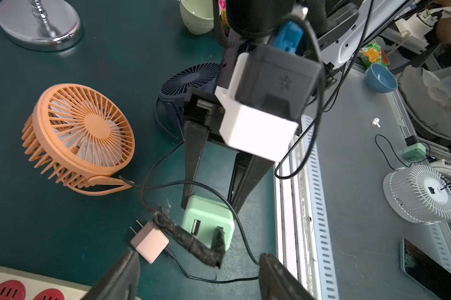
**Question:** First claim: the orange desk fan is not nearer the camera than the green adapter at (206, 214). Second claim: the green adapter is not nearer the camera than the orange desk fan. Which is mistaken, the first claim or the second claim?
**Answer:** the second claim

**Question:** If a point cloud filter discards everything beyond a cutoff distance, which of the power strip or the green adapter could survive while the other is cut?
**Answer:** the green adapter

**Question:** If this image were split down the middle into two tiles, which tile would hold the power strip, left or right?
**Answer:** left

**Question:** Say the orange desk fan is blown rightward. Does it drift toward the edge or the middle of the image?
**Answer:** the middle

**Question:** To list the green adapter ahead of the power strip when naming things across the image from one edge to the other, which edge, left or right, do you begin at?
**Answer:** right

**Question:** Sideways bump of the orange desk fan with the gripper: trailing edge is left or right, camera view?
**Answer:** right

